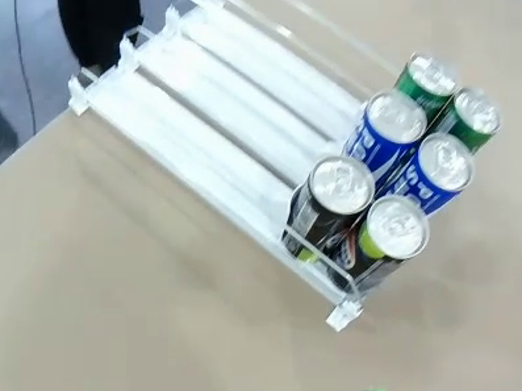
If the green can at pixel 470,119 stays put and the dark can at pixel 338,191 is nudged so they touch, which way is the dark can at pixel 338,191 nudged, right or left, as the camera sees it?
right
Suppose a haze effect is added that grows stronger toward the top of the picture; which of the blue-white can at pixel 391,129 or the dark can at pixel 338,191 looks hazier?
the blue-white can
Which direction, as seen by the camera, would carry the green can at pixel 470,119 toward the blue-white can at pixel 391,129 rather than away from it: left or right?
left
